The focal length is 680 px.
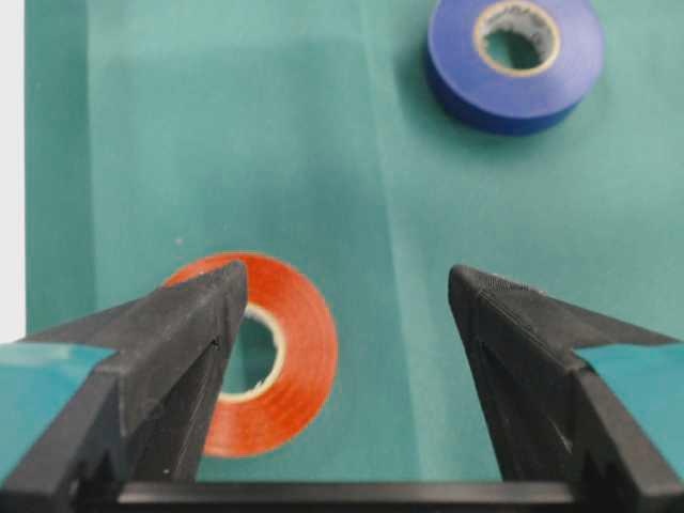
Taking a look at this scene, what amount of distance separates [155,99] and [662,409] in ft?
0.842

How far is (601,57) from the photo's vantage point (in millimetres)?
286

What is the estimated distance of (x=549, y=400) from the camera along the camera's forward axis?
0.328ft

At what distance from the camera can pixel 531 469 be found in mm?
120

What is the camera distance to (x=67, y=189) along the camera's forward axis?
0.283 meters

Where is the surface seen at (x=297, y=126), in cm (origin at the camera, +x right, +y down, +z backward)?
(-1.4, -5.4, -29.5)

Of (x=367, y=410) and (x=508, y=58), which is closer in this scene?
(x=367, y=410)

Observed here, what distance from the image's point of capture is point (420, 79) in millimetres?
302

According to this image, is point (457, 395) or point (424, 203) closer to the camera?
point (457, 395)

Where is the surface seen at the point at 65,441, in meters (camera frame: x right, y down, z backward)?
(-0.036, 0.025, -0.091)

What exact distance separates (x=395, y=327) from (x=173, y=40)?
162mm

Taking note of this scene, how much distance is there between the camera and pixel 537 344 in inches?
4.13

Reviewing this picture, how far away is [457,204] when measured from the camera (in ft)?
0.939

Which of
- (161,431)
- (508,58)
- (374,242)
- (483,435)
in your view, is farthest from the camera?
(508,58)

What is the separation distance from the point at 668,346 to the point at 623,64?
0.245m

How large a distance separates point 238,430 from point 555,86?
187 mm

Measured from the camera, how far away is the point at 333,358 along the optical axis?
0.821ft

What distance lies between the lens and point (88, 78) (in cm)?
29.9

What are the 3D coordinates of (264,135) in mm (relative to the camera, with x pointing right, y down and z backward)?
(-28, -50, -293)

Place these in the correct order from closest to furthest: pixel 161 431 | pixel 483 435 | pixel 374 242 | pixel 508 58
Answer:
1. pixel 161 431
2. pixel 483 435
3. pixel 374 242
4. pixel 508 58

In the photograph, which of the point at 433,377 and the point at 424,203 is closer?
the point at 433,377

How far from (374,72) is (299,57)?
3.4cm
